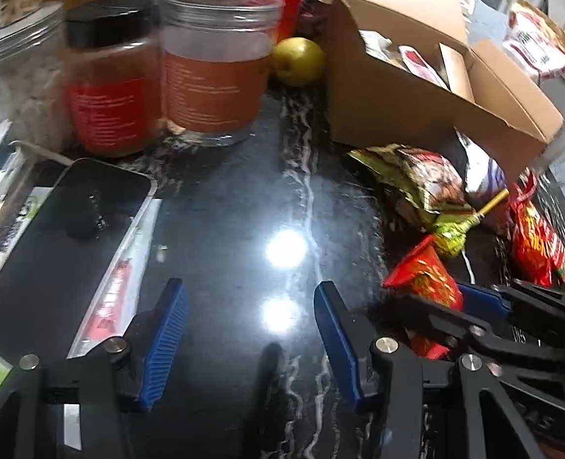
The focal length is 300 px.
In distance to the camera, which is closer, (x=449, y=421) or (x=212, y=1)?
(x=449, y=421)

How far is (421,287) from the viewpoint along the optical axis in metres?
0.15

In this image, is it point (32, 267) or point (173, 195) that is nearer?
point (32, 267)

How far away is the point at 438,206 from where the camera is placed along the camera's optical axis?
0.18 metres

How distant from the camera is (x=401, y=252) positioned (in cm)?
20.7

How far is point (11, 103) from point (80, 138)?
62 millimetres

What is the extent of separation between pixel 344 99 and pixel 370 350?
20.3cm

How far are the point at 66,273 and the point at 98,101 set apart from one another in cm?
10.7

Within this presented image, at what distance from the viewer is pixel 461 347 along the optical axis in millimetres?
112

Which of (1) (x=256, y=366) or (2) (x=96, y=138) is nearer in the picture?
(1) (x=256, y=366)

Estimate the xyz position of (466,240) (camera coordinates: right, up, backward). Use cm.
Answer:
(16.3, -1.2, -23.2)

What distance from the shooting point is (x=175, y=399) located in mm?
126

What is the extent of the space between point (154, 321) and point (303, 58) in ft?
0.86

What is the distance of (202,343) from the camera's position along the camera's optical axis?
0.477ft

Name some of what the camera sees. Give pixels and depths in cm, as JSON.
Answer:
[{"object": "red packet", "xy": [427, 273], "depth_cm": 14.5}, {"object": "cardboard box", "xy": [397, 105], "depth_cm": 21.5}, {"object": "phone", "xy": [66, 244], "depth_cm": 14.1}, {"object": "yellow-green fruit", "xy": [299, 61], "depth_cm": 25.7}]

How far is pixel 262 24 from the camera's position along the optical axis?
156 millimetres

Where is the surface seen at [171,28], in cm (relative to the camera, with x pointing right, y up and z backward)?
(-6.5, 12.1, -14.5)

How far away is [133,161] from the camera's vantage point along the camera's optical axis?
196 mm
